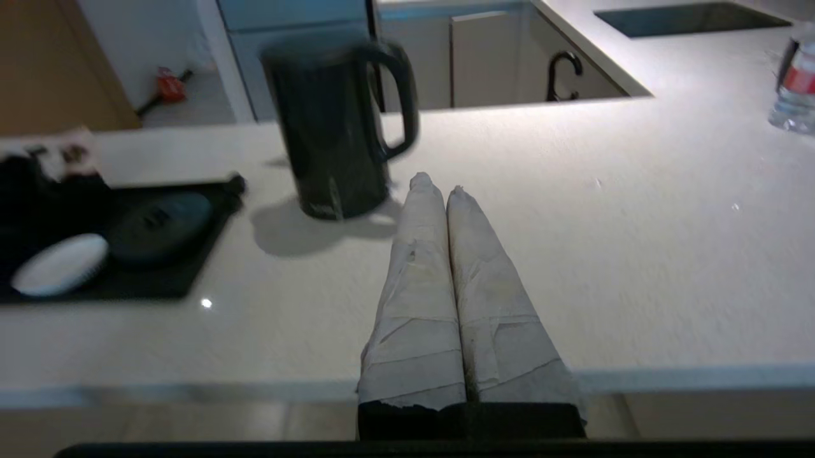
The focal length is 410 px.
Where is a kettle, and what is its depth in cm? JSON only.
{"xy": [318, 65], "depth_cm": 46.4}
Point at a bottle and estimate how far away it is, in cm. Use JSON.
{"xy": [793, 109], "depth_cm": 67.2}
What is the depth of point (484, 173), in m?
0.638
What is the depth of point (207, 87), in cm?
356.1
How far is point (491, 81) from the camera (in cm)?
202.8
